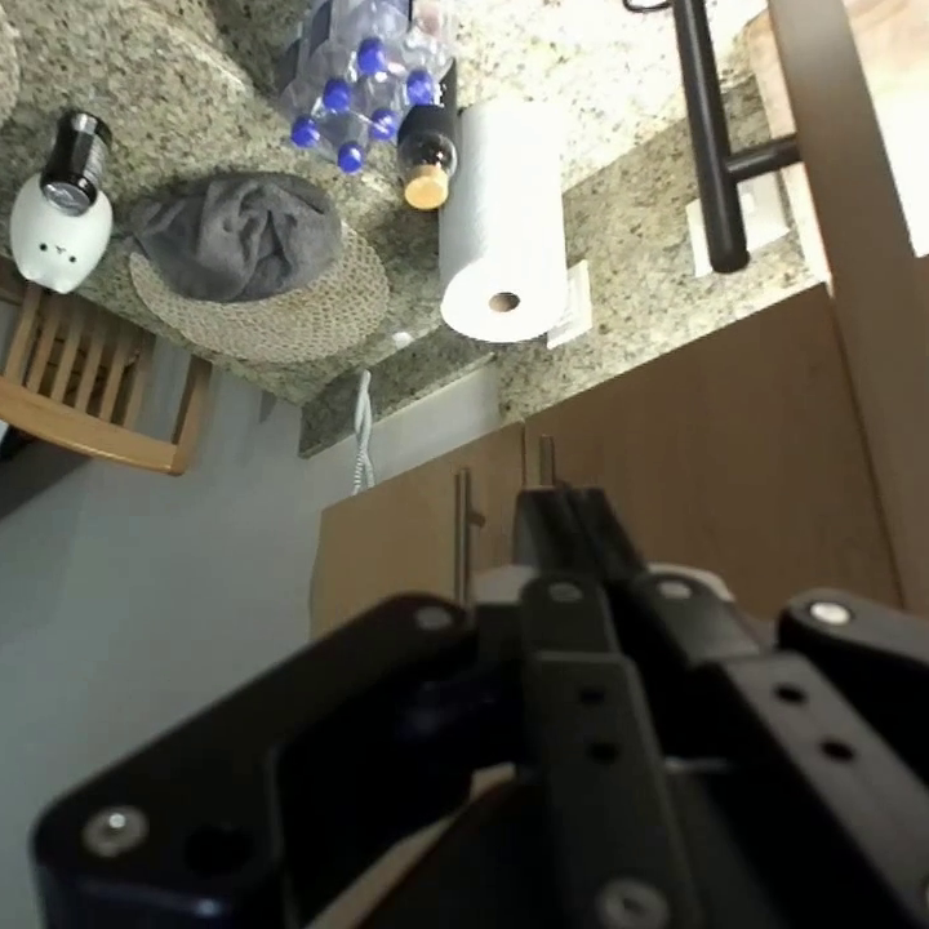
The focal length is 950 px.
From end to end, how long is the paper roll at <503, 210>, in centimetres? 30.8cm
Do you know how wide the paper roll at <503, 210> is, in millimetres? 149mm
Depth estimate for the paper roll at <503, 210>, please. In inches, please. 44.7in
